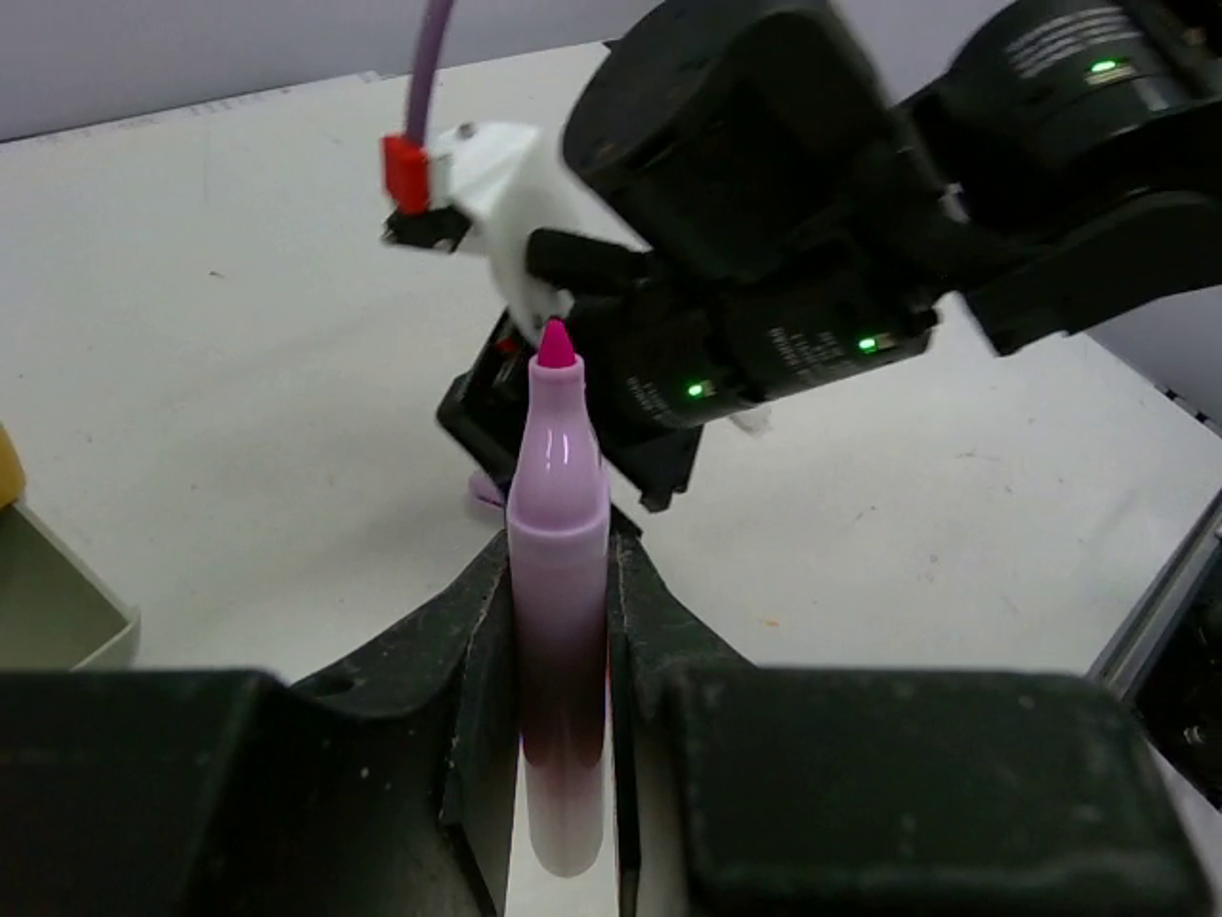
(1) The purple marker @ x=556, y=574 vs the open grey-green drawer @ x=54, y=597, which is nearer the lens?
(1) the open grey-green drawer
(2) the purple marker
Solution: (2) the purple marker
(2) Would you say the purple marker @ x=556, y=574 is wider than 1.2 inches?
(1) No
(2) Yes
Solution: (1) No
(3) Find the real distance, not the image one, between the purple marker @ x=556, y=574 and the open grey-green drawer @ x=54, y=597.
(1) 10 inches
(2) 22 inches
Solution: (1) 10 inches
